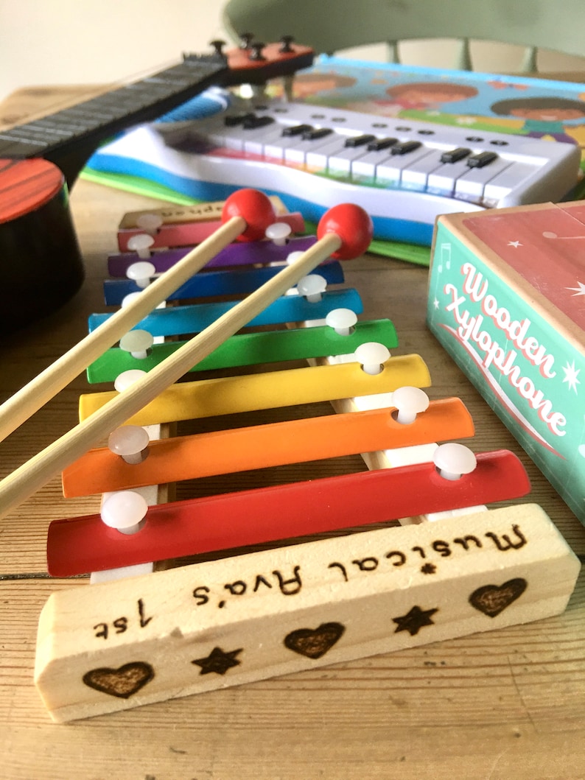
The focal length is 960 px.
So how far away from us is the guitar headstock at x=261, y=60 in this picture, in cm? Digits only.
66.5

